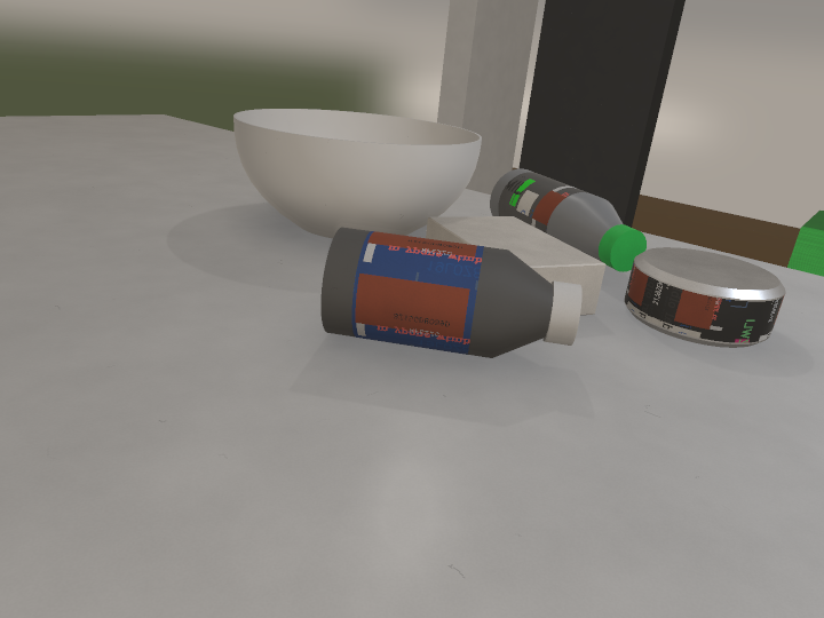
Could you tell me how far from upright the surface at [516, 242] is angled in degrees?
90
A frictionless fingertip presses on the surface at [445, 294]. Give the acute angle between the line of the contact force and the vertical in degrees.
67
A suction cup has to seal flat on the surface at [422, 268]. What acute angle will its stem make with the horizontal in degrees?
46
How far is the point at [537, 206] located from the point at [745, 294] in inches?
7
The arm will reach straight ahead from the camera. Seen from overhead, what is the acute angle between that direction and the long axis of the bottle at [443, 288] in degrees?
83
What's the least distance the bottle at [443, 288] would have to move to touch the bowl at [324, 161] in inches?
4
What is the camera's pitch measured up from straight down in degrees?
68
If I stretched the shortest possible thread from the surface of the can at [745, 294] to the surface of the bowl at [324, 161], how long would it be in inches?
5
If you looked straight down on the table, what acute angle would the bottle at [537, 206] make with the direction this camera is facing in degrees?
24
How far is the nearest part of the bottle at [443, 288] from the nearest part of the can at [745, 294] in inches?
3
